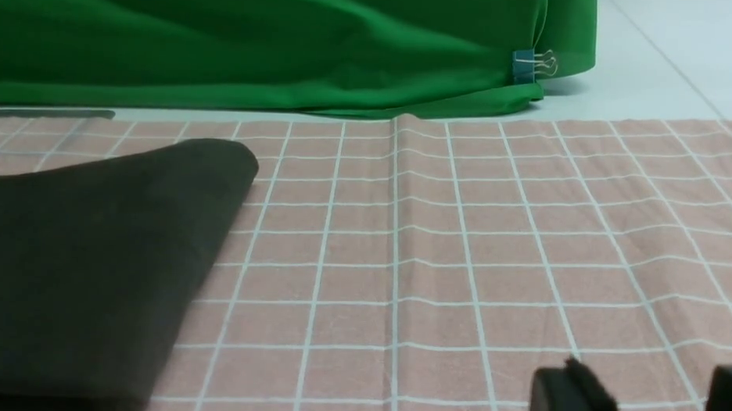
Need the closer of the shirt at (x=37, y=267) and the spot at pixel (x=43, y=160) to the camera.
the shirt at (x=37, y=267)

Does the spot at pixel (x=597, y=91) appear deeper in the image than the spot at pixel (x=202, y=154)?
yes

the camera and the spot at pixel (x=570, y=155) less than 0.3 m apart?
no

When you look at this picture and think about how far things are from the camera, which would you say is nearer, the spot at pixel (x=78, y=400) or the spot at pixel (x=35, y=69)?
the spot at pixel (x=78, y=400)

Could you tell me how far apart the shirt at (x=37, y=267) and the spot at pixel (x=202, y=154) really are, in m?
0.154 m

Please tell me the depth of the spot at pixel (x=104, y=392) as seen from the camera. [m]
0.329 m

